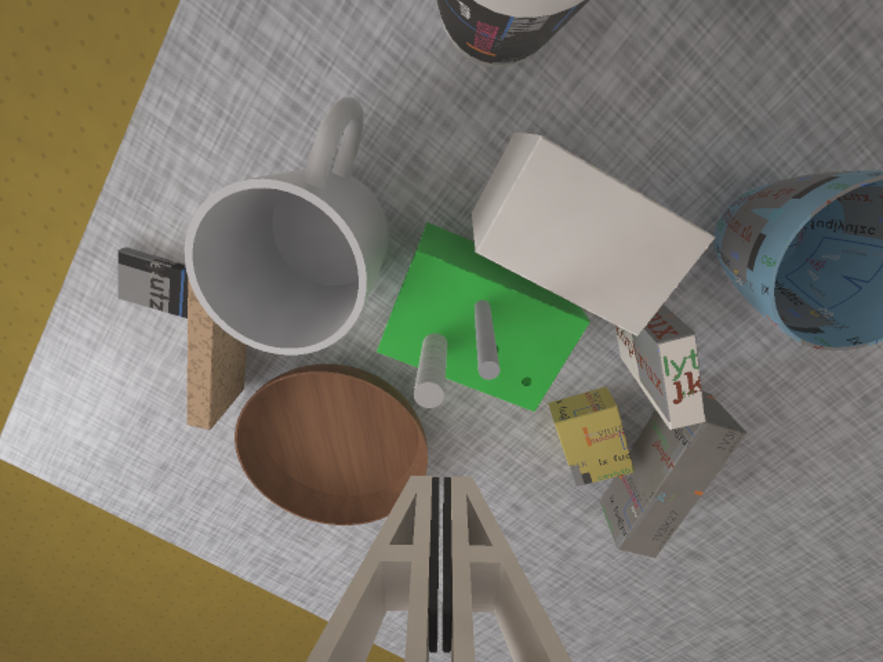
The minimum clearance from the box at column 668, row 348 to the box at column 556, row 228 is 0.02 m.
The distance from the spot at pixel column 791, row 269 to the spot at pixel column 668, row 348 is 0.13 m.
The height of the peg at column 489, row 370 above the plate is 0.07 m.
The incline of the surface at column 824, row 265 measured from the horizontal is 75 degrees.
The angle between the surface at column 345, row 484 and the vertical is 90 degrees.
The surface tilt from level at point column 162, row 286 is 0 degrees.
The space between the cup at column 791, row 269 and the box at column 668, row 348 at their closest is 0.04 m.
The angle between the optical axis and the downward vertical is 25 degrees.
